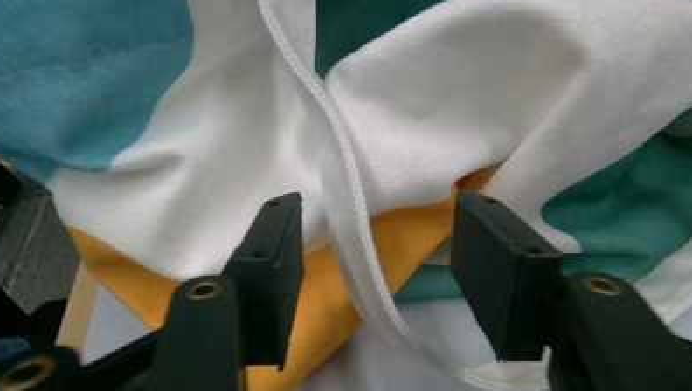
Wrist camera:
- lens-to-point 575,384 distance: 0.06 m
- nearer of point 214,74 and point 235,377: Point 235,377
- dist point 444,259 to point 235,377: 0.13 m
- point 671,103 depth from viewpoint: 0.12 m
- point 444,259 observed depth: 0.17 m
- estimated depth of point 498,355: 0.08 m
